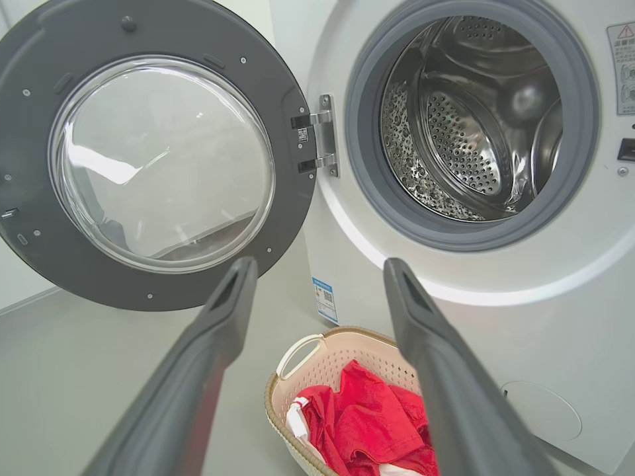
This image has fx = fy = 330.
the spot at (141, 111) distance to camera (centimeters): 40.9
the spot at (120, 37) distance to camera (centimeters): 38.4
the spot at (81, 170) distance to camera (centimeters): 40.0
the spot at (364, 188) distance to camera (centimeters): 56.6
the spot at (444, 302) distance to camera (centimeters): 50.2
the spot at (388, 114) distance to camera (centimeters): 55.0
